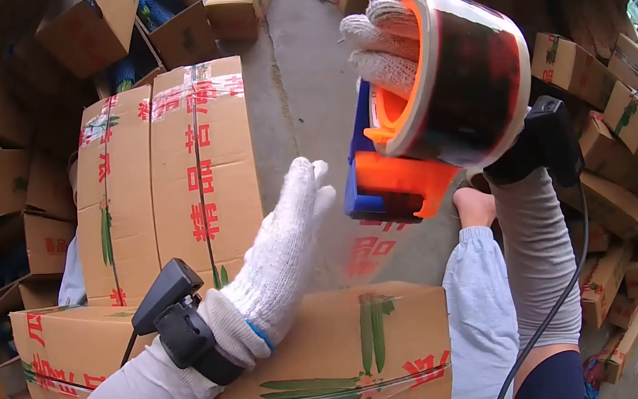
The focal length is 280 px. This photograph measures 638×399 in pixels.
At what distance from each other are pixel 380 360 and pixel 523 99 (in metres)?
0.225

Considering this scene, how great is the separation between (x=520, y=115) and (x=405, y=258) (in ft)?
1.916

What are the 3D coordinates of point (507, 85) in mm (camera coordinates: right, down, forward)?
(72, -45, 83)

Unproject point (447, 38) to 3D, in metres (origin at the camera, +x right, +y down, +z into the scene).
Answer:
(0.044, -0.056, 0.077)

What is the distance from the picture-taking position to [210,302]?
163 mm

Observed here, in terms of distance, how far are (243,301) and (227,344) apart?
3.0 centimetres

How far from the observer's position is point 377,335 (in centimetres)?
21.9

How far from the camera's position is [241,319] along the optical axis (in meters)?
0.154

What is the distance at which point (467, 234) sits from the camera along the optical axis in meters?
0.580

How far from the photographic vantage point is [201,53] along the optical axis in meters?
0.617

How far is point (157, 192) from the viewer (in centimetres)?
34.5

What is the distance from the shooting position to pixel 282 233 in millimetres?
172

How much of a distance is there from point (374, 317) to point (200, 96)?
38.0 centimetres

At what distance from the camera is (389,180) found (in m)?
0.179

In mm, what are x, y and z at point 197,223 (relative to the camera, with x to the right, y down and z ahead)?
(-161, 31, 344)

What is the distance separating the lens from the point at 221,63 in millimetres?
393

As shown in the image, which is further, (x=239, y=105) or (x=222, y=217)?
(x=239, y=105)

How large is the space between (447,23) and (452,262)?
597mm

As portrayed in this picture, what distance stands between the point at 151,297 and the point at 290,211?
13.2 cm
